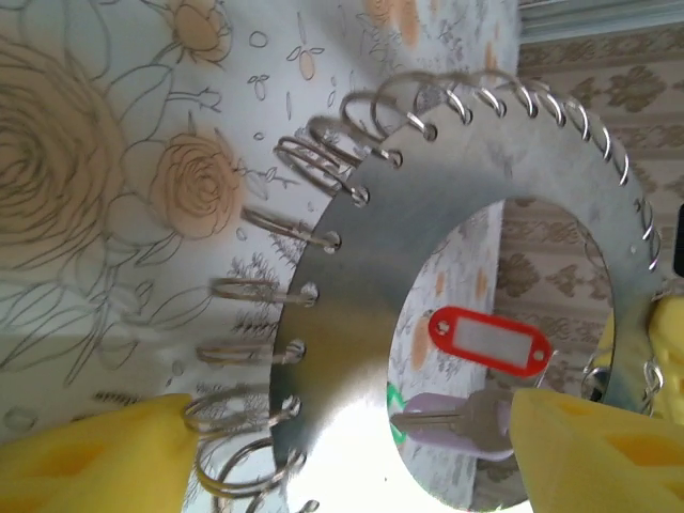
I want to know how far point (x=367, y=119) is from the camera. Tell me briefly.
It's roughly 7.4 in from the lens.
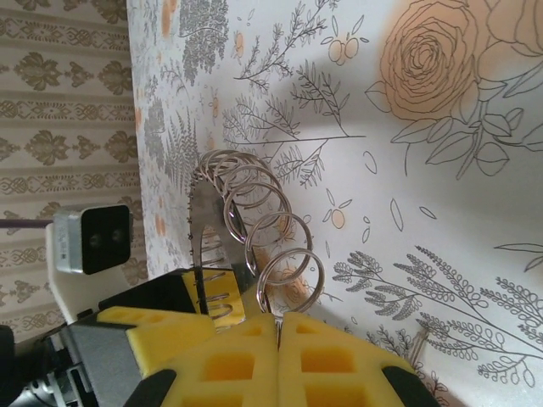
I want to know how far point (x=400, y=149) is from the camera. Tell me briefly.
It's roughly 4.9 in from the lens.
